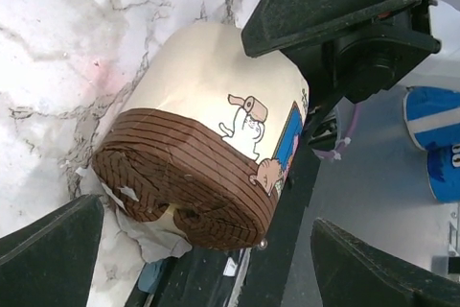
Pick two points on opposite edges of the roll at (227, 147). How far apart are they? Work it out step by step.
Physical span: about 10.2 cm
Edges: (132, 94), (284, 179)
Span in the image = sqrt((284 - 132)^2 + (179 - 94)^2) = 174 px
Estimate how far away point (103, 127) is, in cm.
26.7
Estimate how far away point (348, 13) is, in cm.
17.3
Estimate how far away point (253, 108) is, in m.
0.213
